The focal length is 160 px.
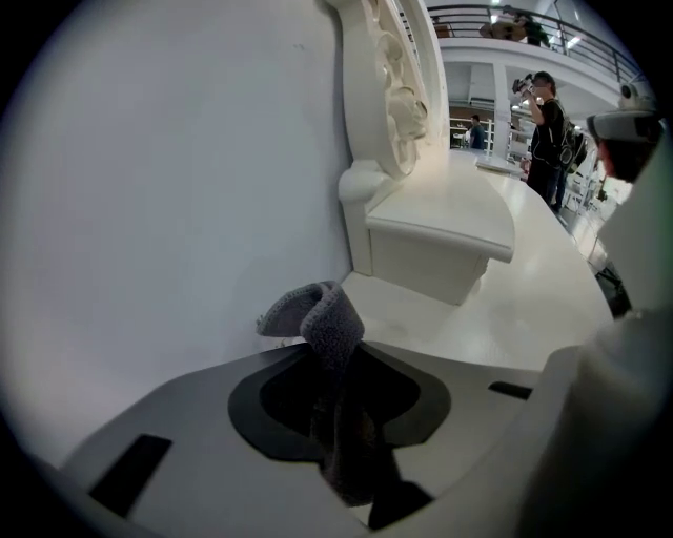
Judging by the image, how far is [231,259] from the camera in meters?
0.095

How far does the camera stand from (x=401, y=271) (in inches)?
7.06

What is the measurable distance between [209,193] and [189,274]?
49 mm

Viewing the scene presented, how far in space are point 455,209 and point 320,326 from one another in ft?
0.594

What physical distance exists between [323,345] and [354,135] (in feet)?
0.589

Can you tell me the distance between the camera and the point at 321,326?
85mm

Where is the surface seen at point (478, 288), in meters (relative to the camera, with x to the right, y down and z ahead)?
(0.187, 0.028, 0.166)

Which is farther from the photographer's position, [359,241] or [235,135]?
[359,241]

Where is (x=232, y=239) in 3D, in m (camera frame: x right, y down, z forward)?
(-0.067, -0.018, 0.091)

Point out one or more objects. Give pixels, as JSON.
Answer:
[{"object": "grey cloth", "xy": [322, 314]}]

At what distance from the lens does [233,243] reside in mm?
93

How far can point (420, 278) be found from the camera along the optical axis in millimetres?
167

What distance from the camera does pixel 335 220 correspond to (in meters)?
0.170

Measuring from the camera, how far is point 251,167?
0.084 metres

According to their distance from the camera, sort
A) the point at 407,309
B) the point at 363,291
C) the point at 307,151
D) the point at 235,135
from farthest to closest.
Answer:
1. the point at 363,291
2. the point at 407,309
3. the point at 307,151
4. the point at 235,135

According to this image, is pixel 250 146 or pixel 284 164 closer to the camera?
pixel 250 146

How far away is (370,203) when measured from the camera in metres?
0.151

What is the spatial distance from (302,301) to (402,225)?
11.0 centimetres
